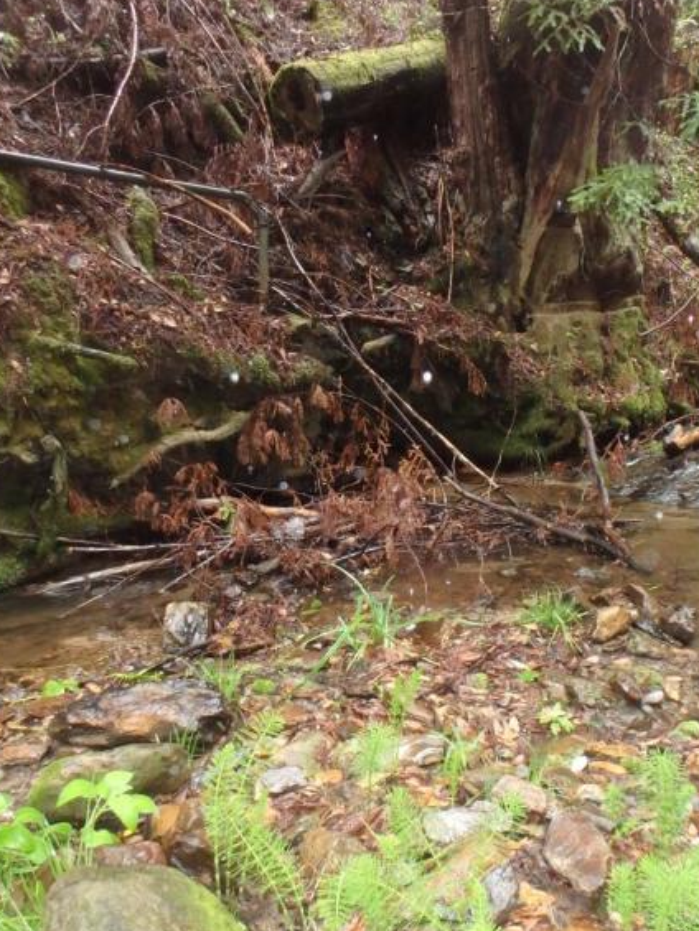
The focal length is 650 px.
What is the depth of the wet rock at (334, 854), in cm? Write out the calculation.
Opposite edges: (297, 848), (362, 848)
Real size ~ 21.2 cm
Size in pixels = 362 - 297 = 65 px
Depth = focal length * real size / size in pixels = 650 * 21.2 / 65 = 212.0 cm
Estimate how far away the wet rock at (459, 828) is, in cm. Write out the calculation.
Opposite edges: (423, 831), (506, 816)
Real size ~ 28.3 cm
Size in pixels = sqrt((506 - 423)**2 + (831 - 816)**2) = 84 px
Depth = focal length * real size / size in pixels = 650 * 28.3 / 84 = 219.0 cm
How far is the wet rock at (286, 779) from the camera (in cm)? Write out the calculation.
Opposite edges: (258, 786), (306, 774)
Real size ~ 18.8 cm
Size in pixels = sqrt((306 - 258)**2 + (786 - 774)**2) = 49 px
Depth = focal length * real size / size in pixels = 650 * 18.8 / 49 = 249.4 cm
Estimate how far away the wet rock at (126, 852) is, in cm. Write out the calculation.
Opposite edges: (95, 853), (164, 852)
Real size ~ 21.4 cm
Size in pixels = sqrt((164 - 95)**2 + (853 - 852)**2) = 69 px
Depth = focal length * real size / size in pixels = 650 * 21.4 / 69 = 201.6 cm
